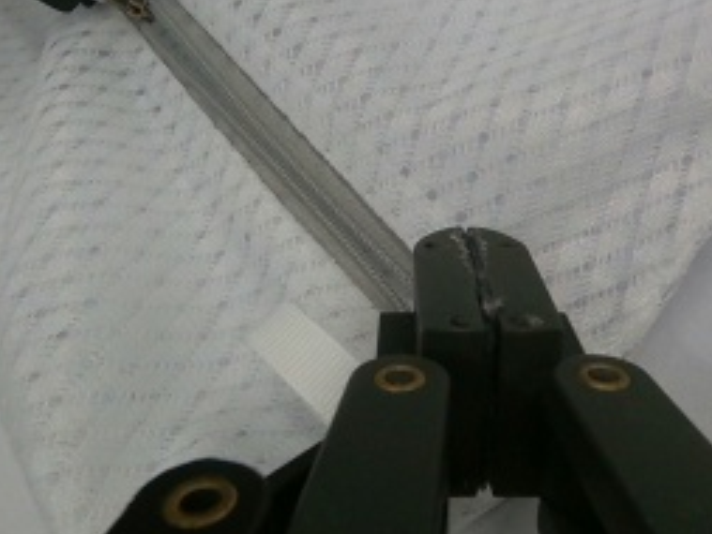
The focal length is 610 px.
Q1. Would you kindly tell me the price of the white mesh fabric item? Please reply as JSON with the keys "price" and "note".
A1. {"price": null, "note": "The price can't be told from the photo."}

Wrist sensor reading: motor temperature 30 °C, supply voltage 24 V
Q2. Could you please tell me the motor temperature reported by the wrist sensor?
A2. 30 °C

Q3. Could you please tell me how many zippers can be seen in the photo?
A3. One zipper

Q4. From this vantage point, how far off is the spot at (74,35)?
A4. 177 millimetres

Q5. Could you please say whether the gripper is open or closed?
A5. It is closed

